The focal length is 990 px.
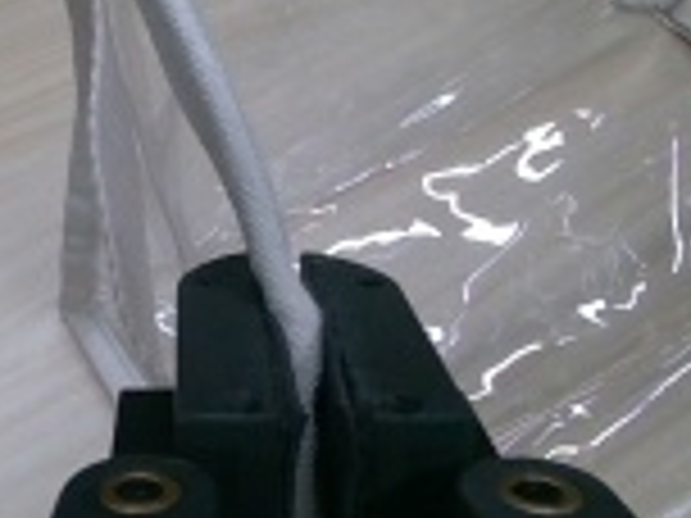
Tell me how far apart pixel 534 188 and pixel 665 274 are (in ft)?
0.162

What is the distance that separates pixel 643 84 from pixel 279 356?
304 mm

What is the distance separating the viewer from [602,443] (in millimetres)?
304

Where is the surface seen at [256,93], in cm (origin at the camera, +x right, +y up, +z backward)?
(-3.2, 5.8, -34.6)

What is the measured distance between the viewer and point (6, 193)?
31.5 cm

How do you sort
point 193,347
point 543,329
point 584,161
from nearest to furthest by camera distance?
point 193,347
point 543,329
point 584,161

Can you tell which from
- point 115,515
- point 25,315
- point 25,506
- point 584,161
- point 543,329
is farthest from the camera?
point 584,161

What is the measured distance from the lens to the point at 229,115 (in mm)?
95

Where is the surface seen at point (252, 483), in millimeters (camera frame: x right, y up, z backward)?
(-8, -18, -80)

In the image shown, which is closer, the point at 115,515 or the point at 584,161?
the point at 115,515

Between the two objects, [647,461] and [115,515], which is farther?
[647,461]

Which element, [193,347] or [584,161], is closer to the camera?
[193,347]

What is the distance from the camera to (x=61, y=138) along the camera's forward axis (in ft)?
1.073

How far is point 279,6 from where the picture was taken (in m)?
0.365

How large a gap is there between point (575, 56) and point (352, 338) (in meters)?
0.299

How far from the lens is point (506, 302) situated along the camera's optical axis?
1.052ft

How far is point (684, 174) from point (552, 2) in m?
0.081

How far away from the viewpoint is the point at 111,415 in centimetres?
28.5

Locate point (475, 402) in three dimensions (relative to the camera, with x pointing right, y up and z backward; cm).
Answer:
(3.8, -4.3, -30.4)

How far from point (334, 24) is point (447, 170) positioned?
0.071m

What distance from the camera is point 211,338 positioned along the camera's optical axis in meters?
0.091

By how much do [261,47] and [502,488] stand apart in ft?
0.976

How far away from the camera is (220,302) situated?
0.322 ft
